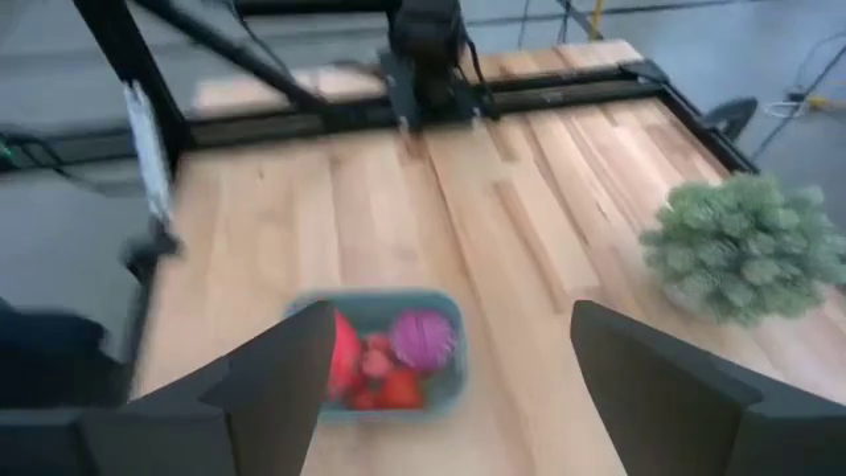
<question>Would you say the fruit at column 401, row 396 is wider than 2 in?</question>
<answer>No</answer>
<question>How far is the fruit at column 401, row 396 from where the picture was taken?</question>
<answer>13.9 in</answer>
